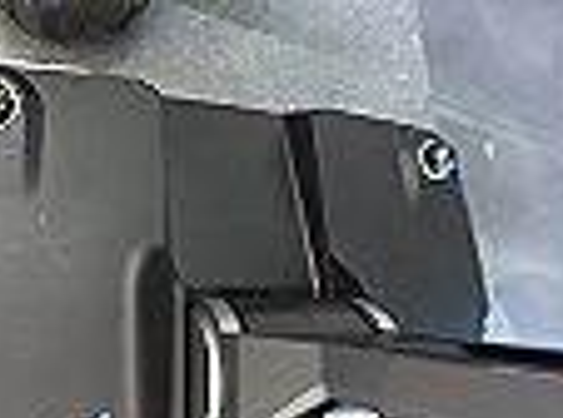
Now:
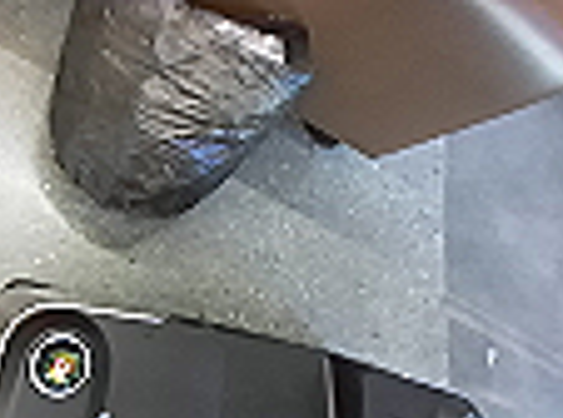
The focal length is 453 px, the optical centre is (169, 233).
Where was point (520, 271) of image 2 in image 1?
[512, 62]
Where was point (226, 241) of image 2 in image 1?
[184, 66]
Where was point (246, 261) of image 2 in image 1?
[208, 82]
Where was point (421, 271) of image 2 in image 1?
[399, 73]
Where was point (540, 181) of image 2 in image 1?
out of view
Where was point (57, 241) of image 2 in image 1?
hidden
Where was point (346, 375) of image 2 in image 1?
[296, 120]
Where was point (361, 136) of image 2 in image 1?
out of view
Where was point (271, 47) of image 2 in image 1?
out of view
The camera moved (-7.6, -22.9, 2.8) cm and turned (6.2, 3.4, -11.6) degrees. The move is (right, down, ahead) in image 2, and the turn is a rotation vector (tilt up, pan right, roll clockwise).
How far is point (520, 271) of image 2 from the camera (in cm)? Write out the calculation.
Same point in image 1: (512, 62)
Lens distortion: small
Corrected for the turn = (512, 62) rotated by (-6.2, -3.4, 11.6) degrees = (484, 186)
Disparity in y = 186 - 271 = -85 px
Pixels from centre = 186 - 233 = -47 px
Depth = (focal length * move down - pixels from centre * move ahead) / disparity = (453 * (-22.9) - (-47) * 2.8) / (-85) = (-10373.7 - (-131.6)) / (-85) = -10242.1 / (-85) = 120.5 cm
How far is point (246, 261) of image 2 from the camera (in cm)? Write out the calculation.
Same point in image 1: (208, 82)
Lens distortion: small
Corrected for the turn = (208, 82) rotated by (-6.2, -3.4, 11.6) degrees = (204, 143)
Disparity in y = 143 - 261 = -118 px
Pixels from centre = 143 - 233 = -90 px
Depth = (focal length * move down - pixels from centre * move ahead) / disparity = (453 * (-22.9) - (-90) * 2.8) / (-118) = (-10373.7 - (-252)) / (-118) = -10121.7 / (-118) = 85.8 cm
